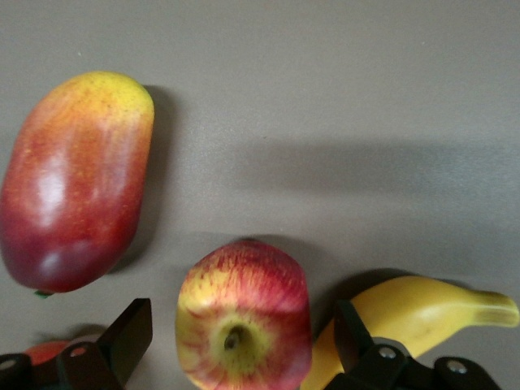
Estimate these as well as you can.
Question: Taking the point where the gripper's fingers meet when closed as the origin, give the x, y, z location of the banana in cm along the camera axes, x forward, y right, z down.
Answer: (-0.6, 8.7, -0.5)

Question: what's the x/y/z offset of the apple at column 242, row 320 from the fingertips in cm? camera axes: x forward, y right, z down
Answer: (-3.2, 0.2, -1.1)

